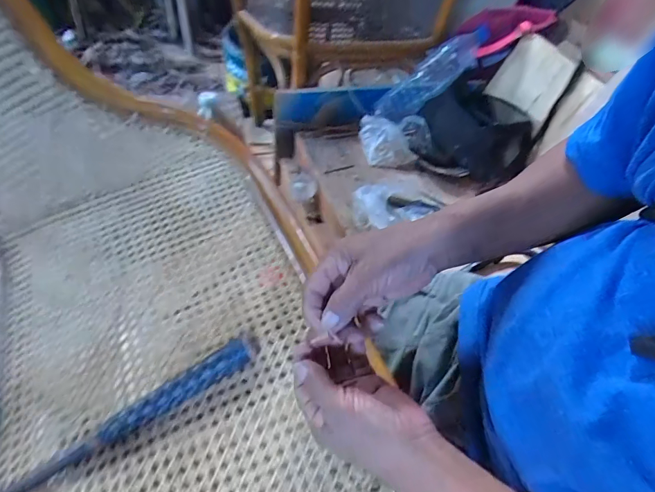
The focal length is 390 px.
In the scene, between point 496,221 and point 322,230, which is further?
point 322,230

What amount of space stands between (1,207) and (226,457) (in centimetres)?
49.3

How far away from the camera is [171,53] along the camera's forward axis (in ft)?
7.122

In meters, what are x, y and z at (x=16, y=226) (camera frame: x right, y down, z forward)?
(-0.449, -0.028, 0.571)

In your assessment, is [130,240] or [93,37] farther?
[93,37]

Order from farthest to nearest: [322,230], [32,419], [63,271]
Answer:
[322,230]
[63,271]
[32,419]

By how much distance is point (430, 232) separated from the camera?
12.32 inches

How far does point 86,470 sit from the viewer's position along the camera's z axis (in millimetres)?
384

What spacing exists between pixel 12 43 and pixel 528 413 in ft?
2.140

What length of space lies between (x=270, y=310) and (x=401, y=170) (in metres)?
0.474

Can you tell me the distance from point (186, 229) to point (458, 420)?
16.00 inches

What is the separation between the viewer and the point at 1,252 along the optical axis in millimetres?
560

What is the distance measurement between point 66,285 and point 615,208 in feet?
2.034

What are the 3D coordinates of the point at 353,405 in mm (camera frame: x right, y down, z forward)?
(19, 119, 295)

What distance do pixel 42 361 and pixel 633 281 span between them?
1.884 ft

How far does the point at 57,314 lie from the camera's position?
489mm

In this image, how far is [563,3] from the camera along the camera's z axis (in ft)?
2.830

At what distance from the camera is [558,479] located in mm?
247

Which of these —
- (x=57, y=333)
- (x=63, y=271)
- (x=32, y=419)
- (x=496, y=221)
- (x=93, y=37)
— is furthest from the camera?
(x=93, y=37)

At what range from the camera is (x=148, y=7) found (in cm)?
222.2

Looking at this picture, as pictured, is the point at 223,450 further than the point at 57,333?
No

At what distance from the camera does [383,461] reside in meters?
0.276

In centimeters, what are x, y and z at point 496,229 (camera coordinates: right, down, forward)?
(14.5, -1.4, 33.7)
